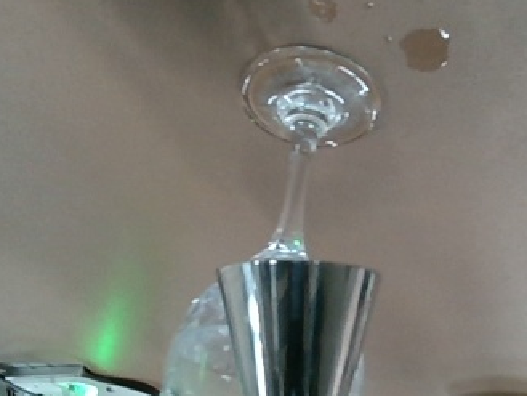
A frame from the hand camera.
If I drew a straight line from the small silver cone-shaped metal cup near (298, 311) to the spill near (426, 47), how long would it be? Answer: About 17.6 cm.
How wide is the spill near (426, 47), so I know how far to open the claw? Answer: Around 1.9 cm across.
From the camera's point of view, is the small silver cone-shaped metal cup or the spill near (426, 47) farther away? Answer: The spill is farther.
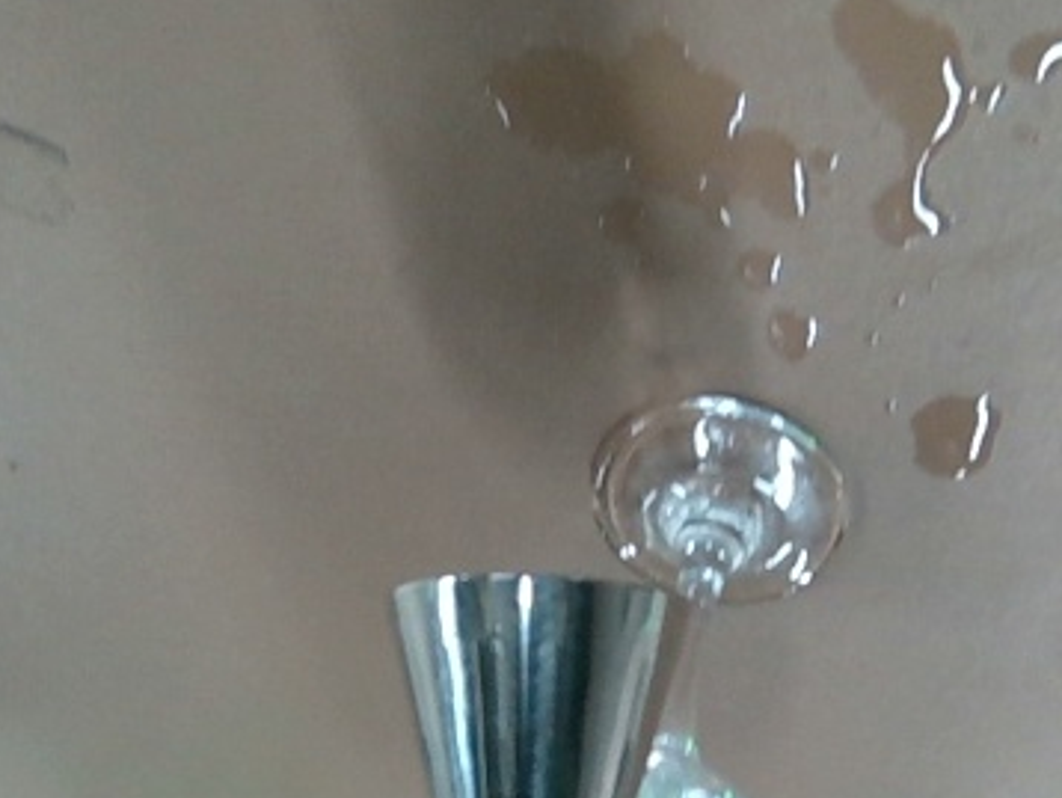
If I drew a straight line from the spill near (953, 428) to the small silver cone-shaped metal cup near (538, 671), how long would it be? Answer: About 17.7 cm.
From the camera's point of view, is the spill near (953, 428) or the small silver cone-shaped metal cup farther away? Answer: The spill is farther.
